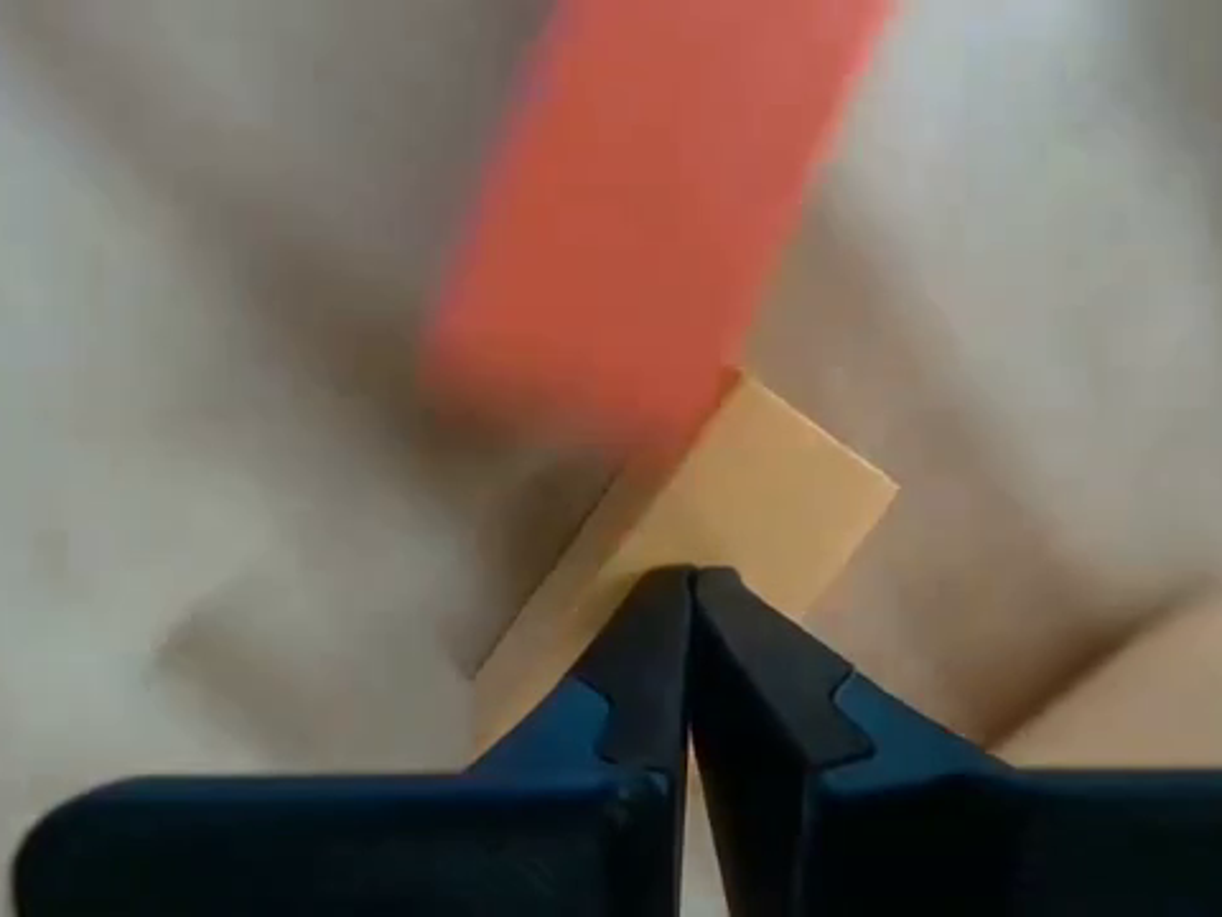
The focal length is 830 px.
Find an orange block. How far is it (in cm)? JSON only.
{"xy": [686, 90], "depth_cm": 6.8}
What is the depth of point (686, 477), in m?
0.100
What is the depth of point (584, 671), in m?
0.075
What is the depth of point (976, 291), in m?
0.114
